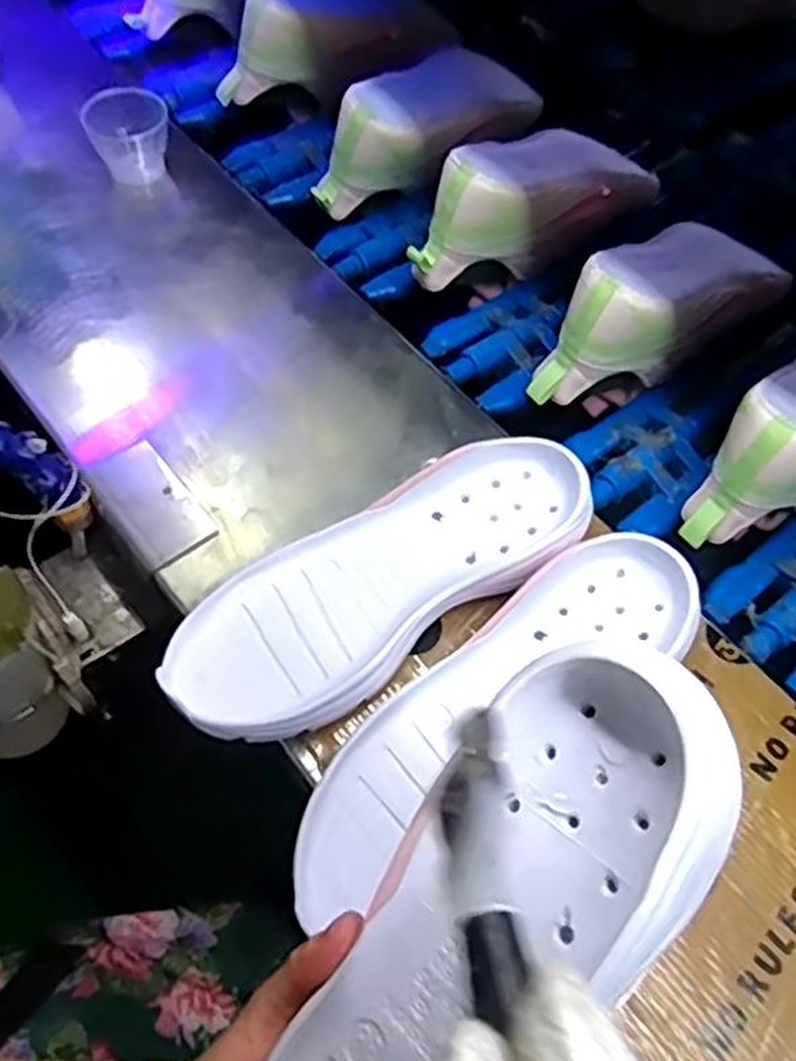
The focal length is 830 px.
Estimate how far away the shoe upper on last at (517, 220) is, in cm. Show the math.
Edges: (408, 248), (653, 200)
True size ≈ 19.5 cm
Size in pixels = √((653 - 408)² + (248 - 200)²) = 250 px
Distance from the camera = focal length · true size / size in pixels = 830 · 19.5 / 250 = 64.7 cm
